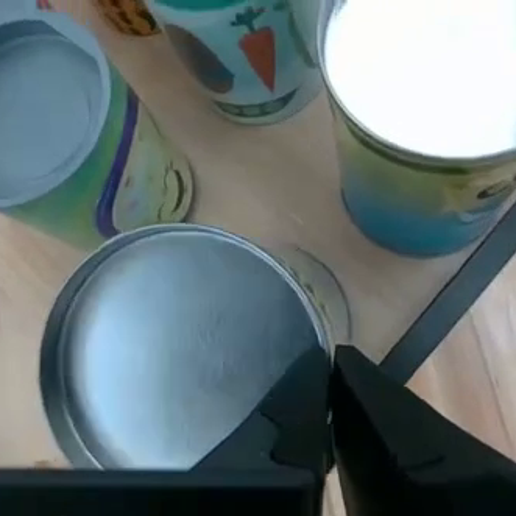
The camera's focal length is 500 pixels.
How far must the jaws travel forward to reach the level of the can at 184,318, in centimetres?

About 1.3 centimetres.

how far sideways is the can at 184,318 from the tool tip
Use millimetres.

Left: 34 millimetres.

